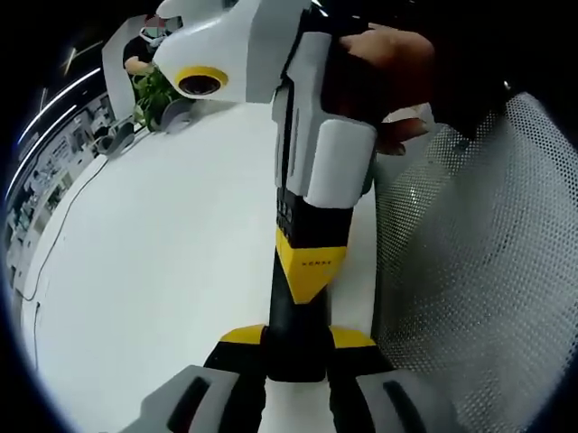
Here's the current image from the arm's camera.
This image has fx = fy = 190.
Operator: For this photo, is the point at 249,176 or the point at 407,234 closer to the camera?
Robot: the point at 407,234
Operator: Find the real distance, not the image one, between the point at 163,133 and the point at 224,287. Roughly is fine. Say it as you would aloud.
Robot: fifty-two centimetres
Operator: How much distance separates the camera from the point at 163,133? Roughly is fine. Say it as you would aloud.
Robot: thirty-nine centimetres
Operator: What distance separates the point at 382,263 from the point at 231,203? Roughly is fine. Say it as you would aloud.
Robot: seventeen centimetres
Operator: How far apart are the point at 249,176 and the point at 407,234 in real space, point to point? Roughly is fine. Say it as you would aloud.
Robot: twenty centimetres
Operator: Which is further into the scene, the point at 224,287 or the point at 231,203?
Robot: the point at 231,203
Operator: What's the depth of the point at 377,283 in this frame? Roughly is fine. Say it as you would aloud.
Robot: fifteen centimetres
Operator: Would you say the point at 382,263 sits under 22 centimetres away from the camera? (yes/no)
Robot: yes
